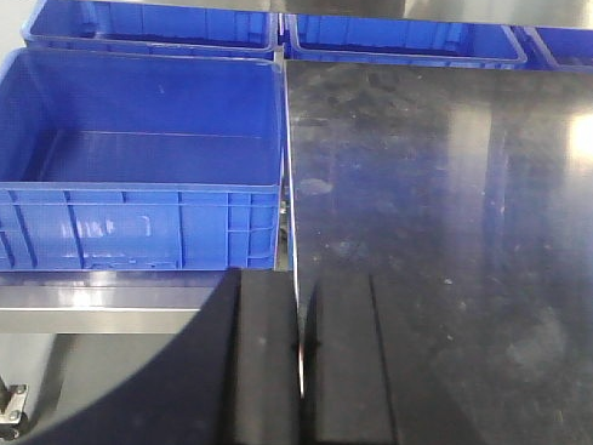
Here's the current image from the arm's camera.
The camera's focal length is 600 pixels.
(1) What distance is there between the open blue crate at (118, 158) and the point at (124, 321), in centimetres? Return JSON.
Solution: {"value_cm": 33.6}
(2) What is the distance between the point at (40, 348) and the point at (452, 52), measured point to point, in centimetres? Return JSON.
Solution: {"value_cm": 105.4}
(3) For this image, determine the depth of the open blue crate at (118, 158). Give it in centimetres. Return JSON.
Solution: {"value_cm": 106.2}
(4) What's the depth of the point at (522, 154) in this frame, in centimetres? Return JSON.
Solution: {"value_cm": 47.4}
(5) Please report the distance between the lens and the point at (40, 348). Give it in centimetres. Return JSON.
Solution: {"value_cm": 126.4}
(6) Tell me the distance from the viewpoint to the point at (164, 371). Give it in centimetres. Return JSON.
Solution: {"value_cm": 8.4}
